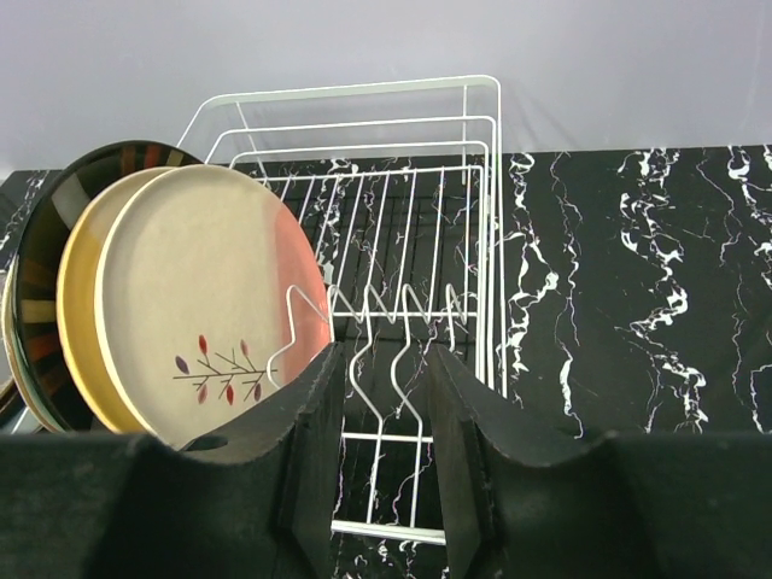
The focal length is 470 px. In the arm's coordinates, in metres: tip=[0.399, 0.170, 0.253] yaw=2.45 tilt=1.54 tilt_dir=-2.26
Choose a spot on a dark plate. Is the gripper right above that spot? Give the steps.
Dark plate: pixel (85, 180)
Where the gripper would land: (446, 525)
Offset right in the picture ≈ -0.182 m
Offset up in the picture ≈ 0.146 m
Picture right, in the arm's axes = (cos(yaw), sin(yaw)) = (cos(2.45), sin(2.45)) = (-0.770, 0.638)
Picture up, in the arm's axes = (-sin(yaw), cos(yaw)) = (-0.638, -0.770)
Move = offset right × picture right + offset up × picture up = -0.182 × (-0.770, 0.638) + 0.146 × (-0.638, -0.770) = (0.047, -0.229) m
Goal = tip + move = (0.399, 0.170) + (0.047, -0.229) = (0.446, -0.059) m
Distance to move = √(0.047² + (-0.229)²) = 0.234 m
Lined up (within 0.02 m)? 0.234 ≥ 0.02, so no
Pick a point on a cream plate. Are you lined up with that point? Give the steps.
Cream plate: pixel (205, 252)
Where the gripper would land: (446, 525)
Offset right in the picture ≈ -0.137 m
Offset up in the picture ≈ 0.141 m
Picture right, in the arm's axes = (cos(yaw), sin(yaw)) = (cos(2.45), sin(2.45)) = (-0.770, 0.638)
Picture up, in the arm's axes = (-sin(yaw), cos(yaw)) = (-0.638, -0.770)
Move = offset right × picture right + offset up × picture up = -0.137 × (-0.770, 0.638) + 0.141 × (-0.638, -0.770) = (0.016, -0.196) m
Goal = tip + move = (0.399, 0.170) + (0.016, -0.196) = (0.415, -0.026) m
Distance to move = √(0.016² + (-0.196)²) = 0.197 m
Lined up (within 0.02 m)? 0.197 ≥ 0.02, so no
